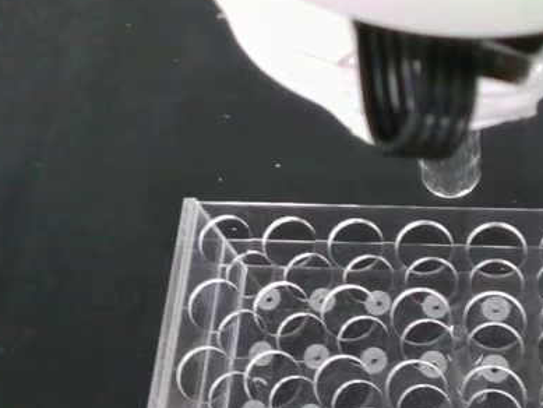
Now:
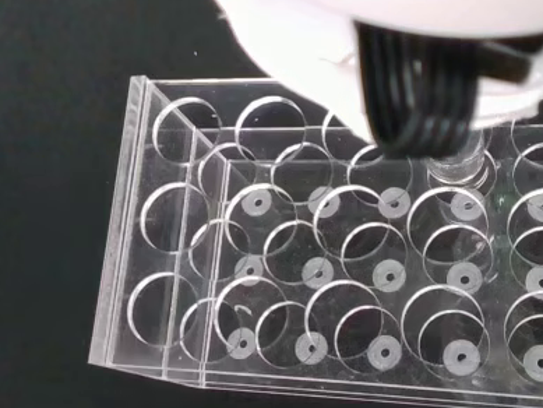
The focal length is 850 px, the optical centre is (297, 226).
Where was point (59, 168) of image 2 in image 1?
[105, 267]
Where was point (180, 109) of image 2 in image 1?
[217, 225]
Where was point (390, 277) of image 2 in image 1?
[374, 361]
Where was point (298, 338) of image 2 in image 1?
out of view
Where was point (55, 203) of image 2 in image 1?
[101, 295]
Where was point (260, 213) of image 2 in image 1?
[270, 307]
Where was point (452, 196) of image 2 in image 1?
[426, 296]
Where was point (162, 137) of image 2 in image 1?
[204, 244]
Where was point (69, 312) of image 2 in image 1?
[109, 385]
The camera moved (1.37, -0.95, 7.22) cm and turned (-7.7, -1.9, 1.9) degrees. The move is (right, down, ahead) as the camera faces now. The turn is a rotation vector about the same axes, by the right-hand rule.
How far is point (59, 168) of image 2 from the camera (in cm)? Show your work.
Same point in image 1: (105, 267)
Lens distortion: small
Corrected for the turn = (105, 267) rotated by (7.7, 1.9, -1.9) degrees = (134, 159)
Parallax in x = 134 - 59 = 75 px
Pixels from centre = 134 - 297 = -163 px
Depth = (focal length * move right - pixels from centre * move ahead) / parallax = (850 * 1.37 - (-163) * 7.22) / 75 = (1164.5 - (-1176.86)) / 75 = 2341.36 / 75 = 31.2 cm
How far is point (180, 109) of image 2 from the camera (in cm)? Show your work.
Same point in image 1: (217, 225)
Lens distortion: small
Corrected for the turn = (217, 225) rotated by (7.7, 1.9, -1.9) degrees = (243, 112)
Parallax in x = 243 - 180 = 63 px
Pixels from centre = 243 - 297 = -54 px
Depth = (focal length * move right - pixels from centre * move ahead) / parallax = (850 * 1.37 - (-54) * 7.22) / 63 = (1164.5 - (-389.88)) / 63 = 1554.38 / 63 = 24.7 cm
